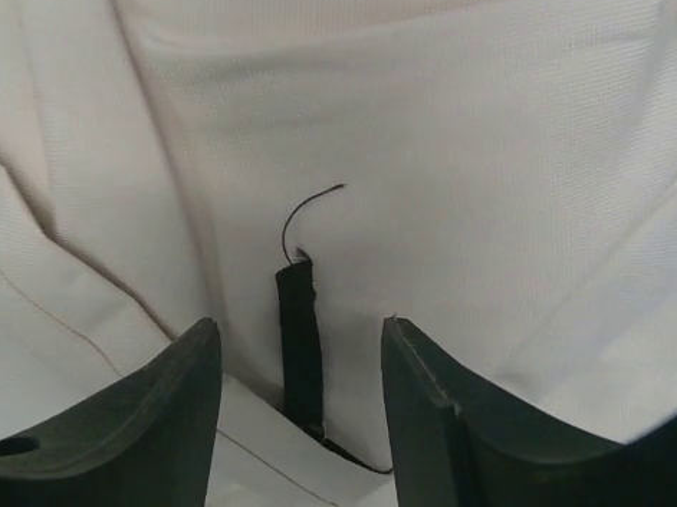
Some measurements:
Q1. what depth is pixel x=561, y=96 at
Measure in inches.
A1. About 5.9 in.

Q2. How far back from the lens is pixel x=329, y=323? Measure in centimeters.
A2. Looks like 17.4 cm.

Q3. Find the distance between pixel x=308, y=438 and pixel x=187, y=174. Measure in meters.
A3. About 0.085 m apart.

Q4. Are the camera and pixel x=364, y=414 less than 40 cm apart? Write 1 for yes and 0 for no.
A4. 1

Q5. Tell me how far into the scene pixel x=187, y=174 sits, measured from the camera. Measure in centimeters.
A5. About 15.5 cm from the camera.

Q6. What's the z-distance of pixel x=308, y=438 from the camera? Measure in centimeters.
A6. It's roughly 18.4 cm from the lens.

